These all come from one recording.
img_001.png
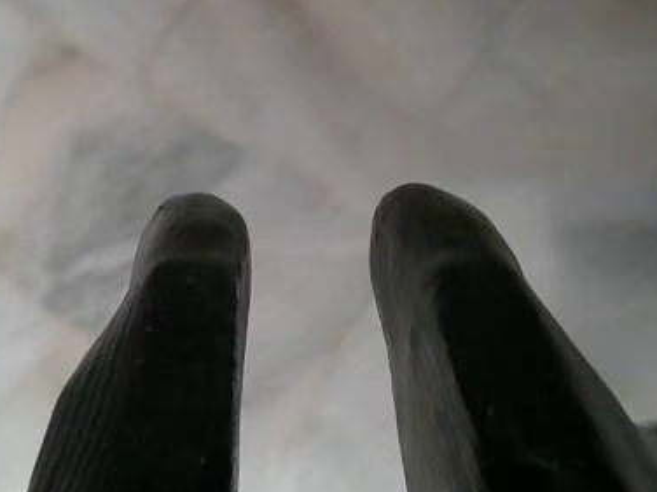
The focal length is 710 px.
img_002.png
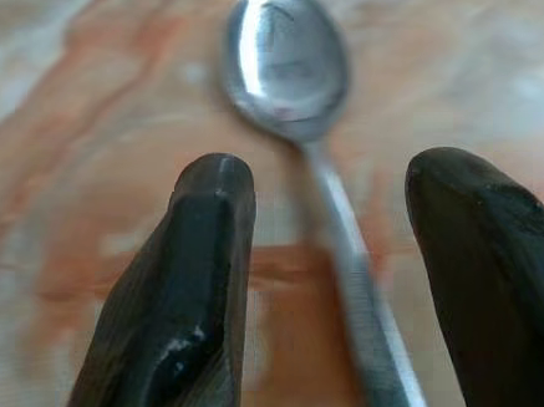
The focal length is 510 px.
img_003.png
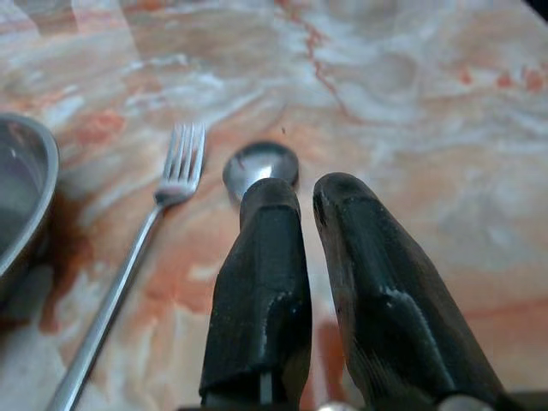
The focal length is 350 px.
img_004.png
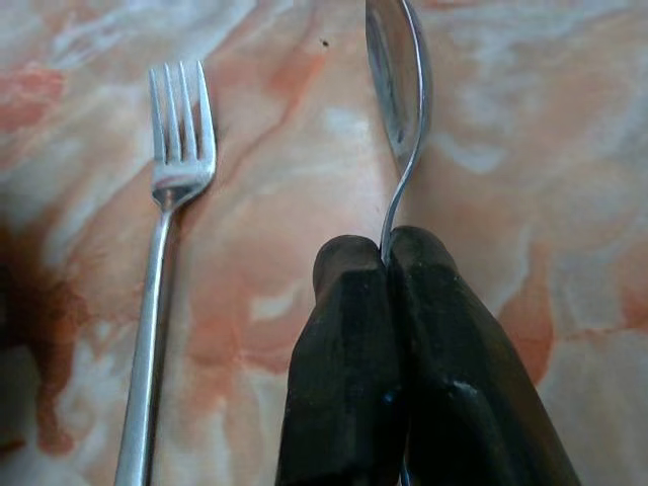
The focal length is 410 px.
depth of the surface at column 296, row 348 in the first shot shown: 65.3cm
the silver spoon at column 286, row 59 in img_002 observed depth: 15.8cm
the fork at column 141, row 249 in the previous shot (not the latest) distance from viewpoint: 16.7cm
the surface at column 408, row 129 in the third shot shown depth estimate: 20.4cm
